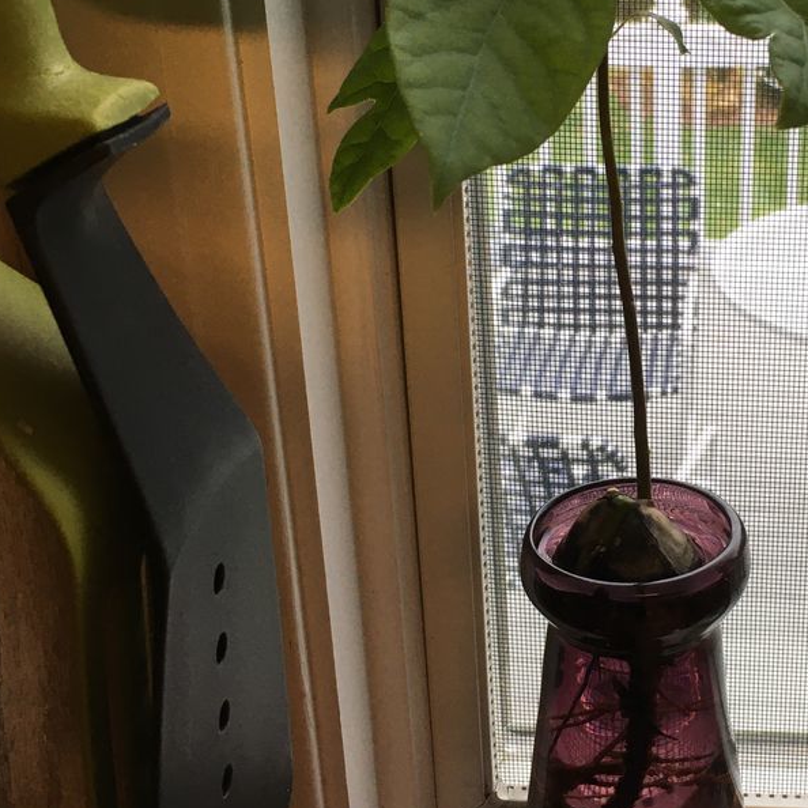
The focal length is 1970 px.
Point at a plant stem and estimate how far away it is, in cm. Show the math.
Position in the image: (625, 282)
Opposite edges: (604, 55), (649, 501)
Apparent span = sqrt((649 - 604)^2 + (501 - 55)^2) = 448 px
Real span ≈ 12.3 cm
Depth = focal length * real span / apparent span = 1970 * 12.3 / 448 = 54.1 cm
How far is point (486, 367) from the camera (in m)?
0.685
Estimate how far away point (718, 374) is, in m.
0.691
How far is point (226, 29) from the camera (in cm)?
54.4
